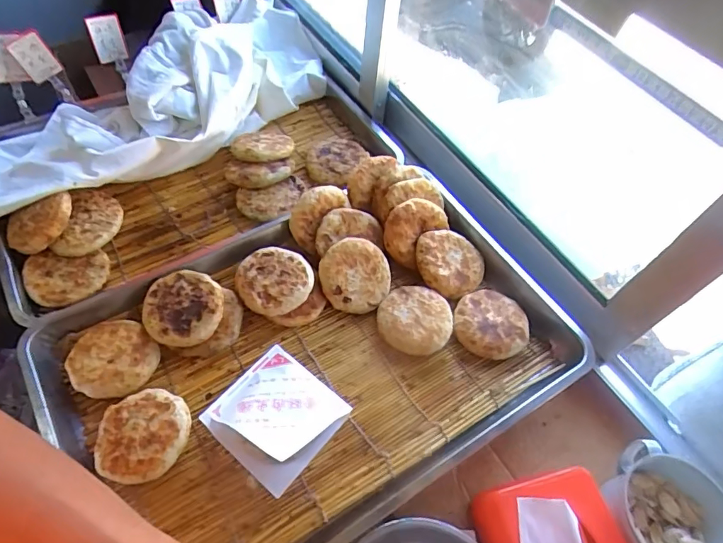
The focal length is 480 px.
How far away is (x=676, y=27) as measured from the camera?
0.644 metres

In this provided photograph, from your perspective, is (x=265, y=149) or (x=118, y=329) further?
(x=265, y=149)

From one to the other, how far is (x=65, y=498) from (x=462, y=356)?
433 millimetres

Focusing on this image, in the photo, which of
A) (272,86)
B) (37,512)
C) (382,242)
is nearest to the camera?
(37,512)

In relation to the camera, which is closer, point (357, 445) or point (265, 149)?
point (357, 445)

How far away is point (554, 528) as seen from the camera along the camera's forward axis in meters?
0.427

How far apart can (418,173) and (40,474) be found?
0.525m

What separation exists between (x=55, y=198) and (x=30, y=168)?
0.101 meters

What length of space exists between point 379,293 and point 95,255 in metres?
0.365

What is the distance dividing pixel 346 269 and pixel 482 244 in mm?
198

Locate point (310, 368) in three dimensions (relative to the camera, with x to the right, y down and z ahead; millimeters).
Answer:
(-62, 118, 574)

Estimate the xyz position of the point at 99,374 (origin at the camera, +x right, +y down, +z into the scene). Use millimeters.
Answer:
(-288, 113, 520)

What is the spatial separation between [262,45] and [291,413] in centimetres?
78.7

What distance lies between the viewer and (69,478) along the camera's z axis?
0.979 feet

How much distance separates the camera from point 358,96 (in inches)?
33.12

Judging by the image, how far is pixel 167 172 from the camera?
2.192ft

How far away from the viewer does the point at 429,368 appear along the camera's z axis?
1.897 feet

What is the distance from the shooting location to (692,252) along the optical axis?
45.4 cm

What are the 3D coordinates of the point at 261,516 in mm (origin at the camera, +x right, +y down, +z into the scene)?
(-102, 250, 484)

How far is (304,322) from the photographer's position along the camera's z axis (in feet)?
1.947

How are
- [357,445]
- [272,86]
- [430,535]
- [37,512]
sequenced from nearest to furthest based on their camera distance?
1. [37,512]
2. [430,535]
3. [357,445]
4. [272,86]

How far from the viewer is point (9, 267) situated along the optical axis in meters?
0.564

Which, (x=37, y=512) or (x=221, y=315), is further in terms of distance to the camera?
(x=221, y=315)
